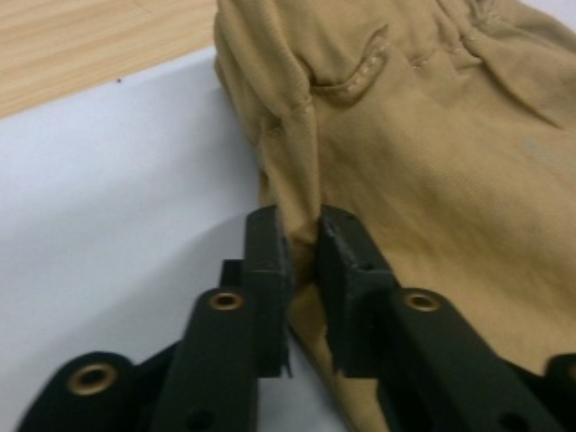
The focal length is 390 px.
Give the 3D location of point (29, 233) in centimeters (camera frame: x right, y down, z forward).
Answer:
(-7.3, 0.5, 10.6)

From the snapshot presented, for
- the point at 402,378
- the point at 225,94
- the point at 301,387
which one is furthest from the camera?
the point at 225,94

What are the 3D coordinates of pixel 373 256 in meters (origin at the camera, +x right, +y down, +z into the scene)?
(0.016, 0.008, 0.077)

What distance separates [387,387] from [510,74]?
0.394ft

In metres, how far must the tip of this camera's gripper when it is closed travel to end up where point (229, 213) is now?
0.023

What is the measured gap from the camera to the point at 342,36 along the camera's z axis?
102 millimetres

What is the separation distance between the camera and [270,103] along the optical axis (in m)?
0.094

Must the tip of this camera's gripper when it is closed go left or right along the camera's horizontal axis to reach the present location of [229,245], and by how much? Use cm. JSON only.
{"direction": "left", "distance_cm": 2.0}

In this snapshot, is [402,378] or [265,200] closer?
[402,378]

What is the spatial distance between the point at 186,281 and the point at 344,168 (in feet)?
0.175

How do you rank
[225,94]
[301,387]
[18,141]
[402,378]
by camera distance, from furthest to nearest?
[225,94], [18,141], [301,387], [402,378]

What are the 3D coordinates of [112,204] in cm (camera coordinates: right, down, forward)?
(-5.3, -0.4, 11.5)

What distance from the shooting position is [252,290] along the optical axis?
0.233ft

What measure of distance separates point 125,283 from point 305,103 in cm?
6.7

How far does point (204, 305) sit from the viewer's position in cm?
6.5

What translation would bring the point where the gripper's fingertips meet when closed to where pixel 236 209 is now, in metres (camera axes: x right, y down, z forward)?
(-0.019, -0.010, 0.007)

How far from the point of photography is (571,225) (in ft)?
0.345

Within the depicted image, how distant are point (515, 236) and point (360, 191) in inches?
1.61

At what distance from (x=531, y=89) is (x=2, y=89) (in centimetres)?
20.3

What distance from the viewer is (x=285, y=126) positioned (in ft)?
0.311

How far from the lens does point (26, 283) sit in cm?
9.9

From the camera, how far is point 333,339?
0.261 feet

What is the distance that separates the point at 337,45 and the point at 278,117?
2.5 centimetres

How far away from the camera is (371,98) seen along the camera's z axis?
0.346 ft

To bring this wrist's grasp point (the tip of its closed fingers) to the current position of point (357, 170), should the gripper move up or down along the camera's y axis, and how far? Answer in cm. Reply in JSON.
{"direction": "up", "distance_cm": 2.0}

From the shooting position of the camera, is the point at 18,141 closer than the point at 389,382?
No

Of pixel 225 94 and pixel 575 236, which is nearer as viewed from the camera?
pixel 575 236
